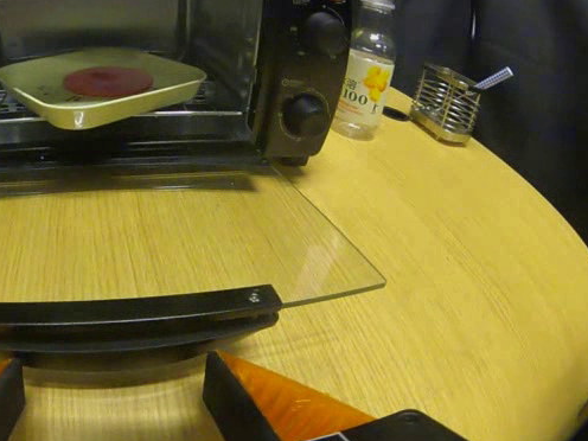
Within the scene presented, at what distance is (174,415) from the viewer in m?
0.13

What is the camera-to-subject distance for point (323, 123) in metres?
0.27

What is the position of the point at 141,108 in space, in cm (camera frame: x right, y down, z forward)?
(-9.2, -8.2, 21.7)

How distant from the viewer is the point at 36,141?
19.5 cm

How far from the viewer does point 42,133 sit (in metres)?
0.20

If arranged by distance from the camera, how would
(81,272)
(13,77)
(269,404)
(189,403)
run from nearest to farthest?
1. (269,404)
2. (189,403)
3. (81,272)
4. (13,77)

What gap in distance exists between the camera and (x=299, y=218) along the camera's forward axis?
25.7 centimetres

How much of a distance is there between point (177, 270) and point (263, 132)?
0.13 m

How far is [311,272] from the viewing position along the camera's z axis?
218 mm

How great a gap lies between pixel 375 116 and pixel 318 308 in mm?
262

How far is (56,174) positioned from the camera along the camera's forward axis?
0.21 meters

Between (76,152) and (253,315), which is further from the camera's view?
(76,152)

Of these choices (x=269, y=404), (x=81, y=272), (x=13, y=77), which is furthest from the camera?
(x=13, y=77)

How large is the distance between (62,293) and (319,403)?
0.13 m

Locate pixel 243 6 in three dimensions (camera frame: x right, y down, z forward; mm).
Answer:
(-18, -164, 224)

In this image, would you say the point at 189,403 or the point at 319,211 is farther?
the point at 319,211

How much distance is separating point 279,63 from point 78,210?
16.8 centimetres

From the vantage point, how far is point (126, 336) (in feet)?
0.39

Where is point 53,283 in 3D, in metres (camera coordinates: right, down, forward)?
(-0.116, 0.038, 0.157)

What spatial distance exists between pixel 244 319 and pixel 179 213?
4.41 inches

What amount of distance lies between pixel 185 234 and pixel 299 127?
0.12 meters

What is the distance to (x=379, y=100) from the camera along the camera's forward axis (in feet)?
1.22
